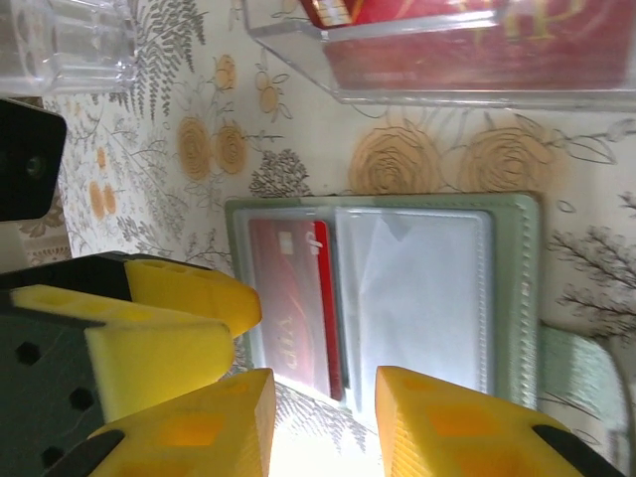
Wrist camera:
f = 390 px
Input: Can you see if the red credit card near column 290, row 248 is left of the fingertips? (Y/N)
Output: Y.
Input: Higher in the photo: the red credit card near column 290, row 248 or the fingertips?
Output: The red credit card near column 290, row 248.
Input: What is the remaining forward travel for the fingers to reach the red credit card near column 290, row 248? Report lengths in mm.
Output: About 94 mm.
